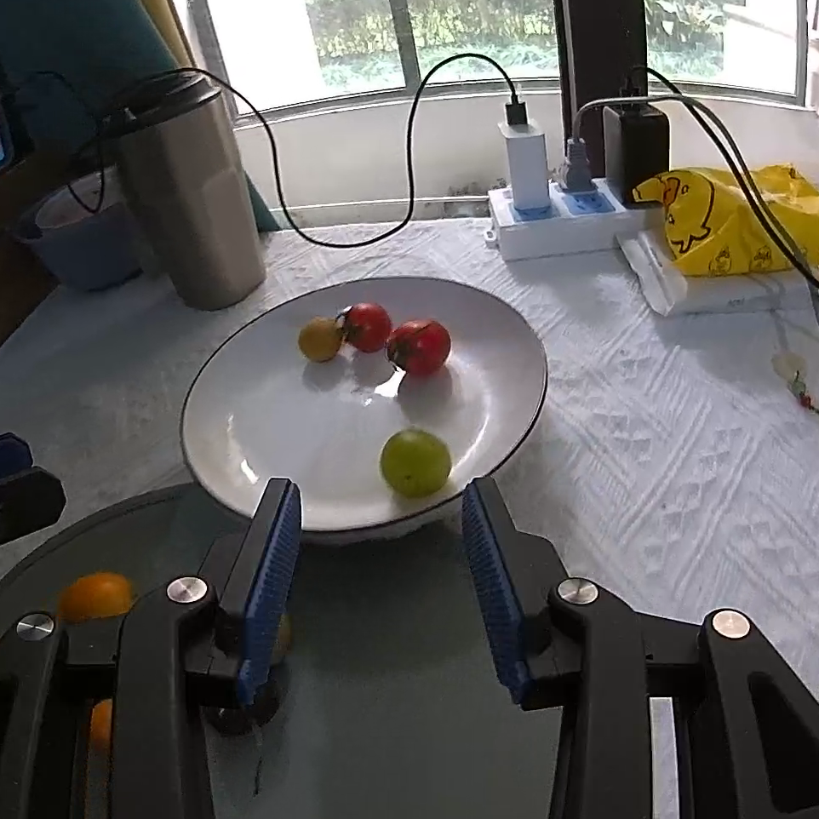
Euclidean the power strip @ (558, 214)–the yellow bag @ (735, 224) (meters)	0.130
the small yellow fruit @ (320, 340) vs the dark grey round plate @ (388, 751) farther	small yellow fruit
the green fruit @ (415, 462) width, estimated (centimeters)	2.9
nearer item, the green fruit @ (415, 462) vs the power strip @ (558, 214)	green fruit
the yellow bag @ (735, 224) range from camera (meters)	0.238
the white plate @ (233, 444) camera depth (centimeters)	25.4
